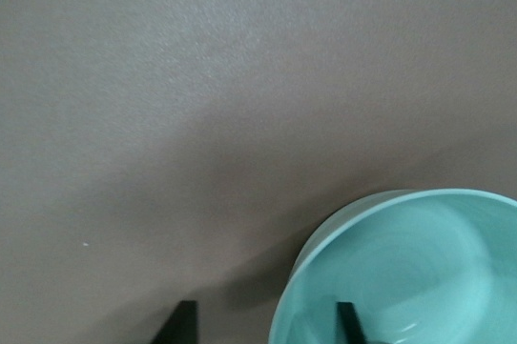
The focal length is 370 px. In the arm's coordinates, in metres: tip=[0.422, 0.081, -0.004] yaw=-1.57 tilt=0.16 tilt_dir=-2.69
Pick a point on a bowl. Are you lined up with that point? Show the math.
Bowl: pixel (458, 280)
Where the gripper would land: (266, 319)
Offset right in the picture: about 0.089 m
Offset up in the picture: about 0.012 m
Picture right, in the arm's axes = (cos(yaw), sin(yaw)) = (cos(-1.57), sin(-1.57)) = (0.001, -1.000)
Picture up, in the arm's axes = (-sin(yaw), cos(yaw)) = (1.000, 0.001)
Move = offset right * picture right + offset up * picture up = 0.089 * (0.001, -1.000) + 0.012 * (1.000, 0.001) = (0.012, -0.089) m
Target = tip + move = (0.422, 0.081) + (0.012, -0.089) = (0.434, -0.008) m
Distance to move = sqrt(0.012^2 + (-0.089)^2) = 0.090 m
Lined up (within 0.02 m)? 0.090 >= 0.02, so no
